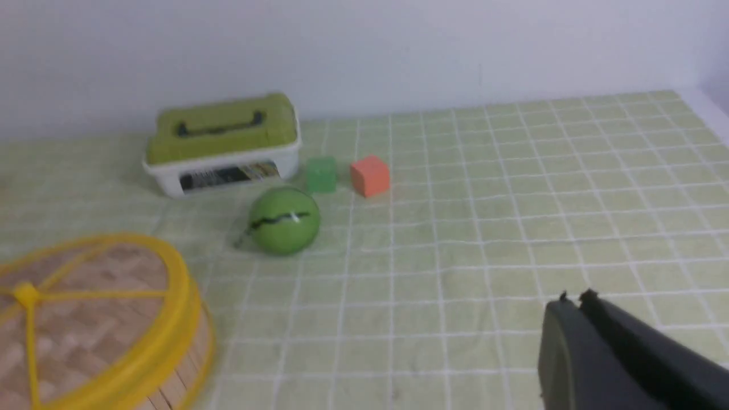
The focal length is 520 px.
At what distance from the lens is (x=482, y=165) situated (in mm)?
607

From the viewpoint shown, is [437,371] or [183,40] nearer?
[437,371]

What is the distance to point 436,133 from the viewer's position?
68.1 cm

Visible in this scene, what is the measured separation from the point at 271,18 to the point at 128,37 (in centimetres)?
19.4

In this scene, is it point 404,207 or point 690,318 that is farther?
point 404,207

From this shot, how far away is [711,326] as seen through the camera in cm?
40.1

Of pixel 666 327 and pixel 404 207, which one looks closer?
pixel 666 327

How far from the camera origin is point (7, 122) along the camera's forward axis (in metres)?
0.778

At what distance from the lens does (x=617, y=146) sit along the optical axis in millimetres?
592

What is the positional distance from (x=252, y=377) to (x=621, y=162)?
0.443 meters

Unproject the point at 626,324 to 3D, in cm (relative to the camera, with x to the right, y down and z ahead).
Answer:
(5.1, 2.2, 10.1)

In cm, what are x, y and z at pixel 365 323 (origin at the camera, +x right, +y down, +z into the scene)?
(0.0, 10.0, 45.2)

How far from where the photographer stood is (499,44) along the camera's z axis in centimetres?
67.6

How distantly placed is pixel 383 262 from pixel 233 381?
176mm

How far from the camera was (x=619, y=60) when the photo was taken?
679mm

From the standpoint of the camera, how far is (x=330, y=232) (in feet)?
1.818

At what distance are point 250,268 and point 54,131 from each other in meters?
0.469

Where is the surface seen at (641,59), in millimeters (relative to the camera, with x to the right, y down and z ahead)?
(359, -195, 676)

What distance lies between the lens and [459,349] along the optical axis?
1.371ft

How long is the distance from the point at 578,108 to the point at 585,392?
0.659 metres

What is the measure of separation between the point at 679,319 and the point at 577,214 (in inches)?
5.52
